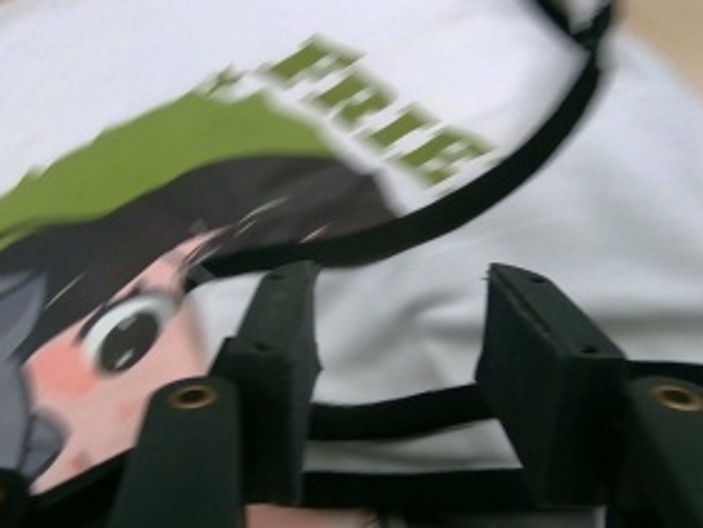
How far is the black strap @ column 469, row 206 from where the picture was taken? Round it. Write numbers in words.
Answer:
six inches
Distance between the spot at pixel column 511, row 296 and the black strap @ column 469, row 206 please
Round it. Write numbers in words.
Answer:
three inches
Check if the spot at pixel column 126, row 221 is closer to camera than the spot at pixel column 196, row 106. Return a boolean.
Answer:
true
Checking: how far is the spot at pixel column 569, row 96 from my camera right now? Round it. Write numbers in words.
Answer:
seven inches
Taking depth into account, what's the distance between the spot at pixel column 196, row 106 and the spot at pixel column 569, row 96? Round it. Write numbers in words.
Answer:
five inches
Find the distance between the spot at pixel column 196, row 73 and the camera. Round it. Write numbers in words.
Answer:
seven inches
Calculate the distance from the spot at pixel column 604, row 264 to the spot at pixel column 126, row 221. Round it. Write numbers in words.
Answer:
five inches
